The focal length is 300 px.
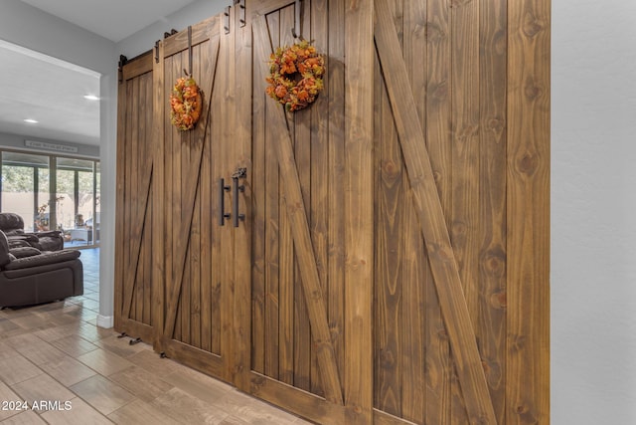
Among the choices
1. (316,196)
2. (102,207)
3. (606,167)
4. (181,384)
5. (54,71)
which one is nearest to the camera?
(606,167)

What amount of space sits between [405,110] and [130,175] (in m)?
2.56

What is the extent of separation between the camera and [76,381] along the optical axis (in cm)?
208

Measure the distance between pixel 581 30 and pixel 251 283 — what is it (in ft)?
6.48

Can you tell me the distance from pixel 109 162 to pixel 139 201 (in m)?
0.65

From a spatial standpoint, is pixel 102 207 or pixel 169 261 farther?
pixel 102 207

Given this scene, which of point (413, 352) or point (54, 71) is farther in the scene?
point (54, 71)

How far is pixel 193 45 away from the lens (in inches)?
90.8

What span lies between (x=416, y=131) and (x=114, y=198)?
293cm

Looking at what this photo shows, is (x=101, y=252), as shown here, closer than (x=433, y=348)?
No

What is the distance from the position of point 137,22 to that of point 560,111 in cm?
318

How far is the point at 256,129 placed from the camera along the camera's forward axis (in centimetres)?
193

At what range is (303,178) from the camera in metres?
1.76

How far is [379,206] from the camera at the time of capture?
1544 mm

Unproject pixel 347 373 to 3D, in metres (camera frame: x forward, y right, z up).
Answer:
(1.60, 0.15, -0.85)

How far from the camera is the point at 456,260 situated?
1.36 m

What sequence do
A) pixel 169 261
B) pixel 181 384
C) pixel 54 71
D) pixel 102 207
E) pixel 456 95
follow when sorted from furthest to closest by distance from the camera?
pixel 54 71
pixel 102 207
pixel 169 261
pixel 181 384
pixel 456 95

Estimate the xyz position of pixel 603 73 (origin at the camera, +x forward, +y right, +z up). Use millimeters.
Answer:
(1075, 1010, 492)

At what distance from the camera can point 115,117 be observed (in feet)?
9.74

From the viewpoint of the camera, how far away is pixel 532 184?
3.95 ft

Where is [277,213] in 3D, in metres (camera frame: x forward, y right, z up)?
(1.85, -0.24, -0.01)

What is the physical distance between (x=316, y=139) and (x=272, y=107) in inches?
15.0

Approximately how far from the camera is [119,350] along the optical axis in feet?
8.31
